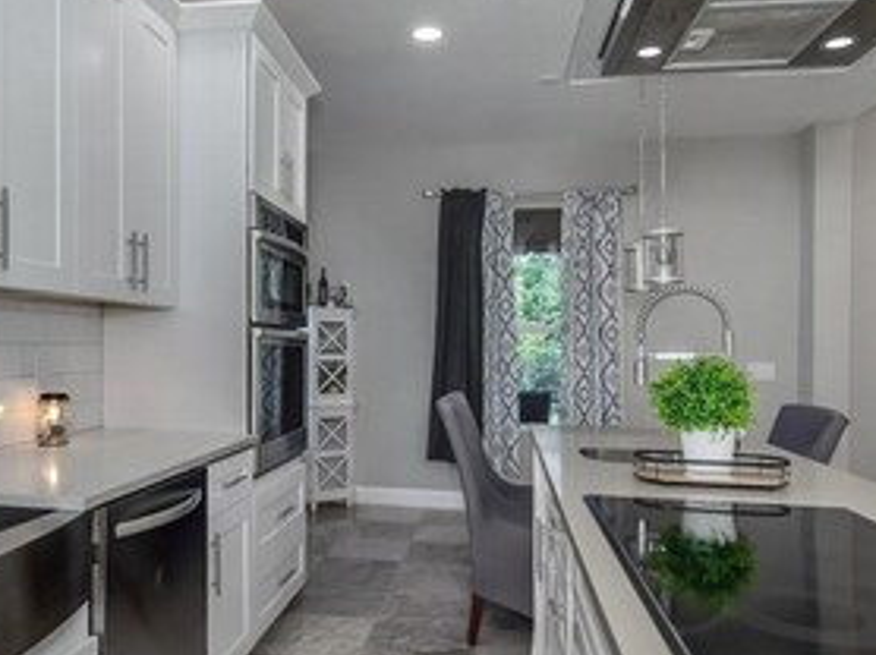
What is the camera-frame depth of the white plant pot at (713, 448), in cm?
220.9
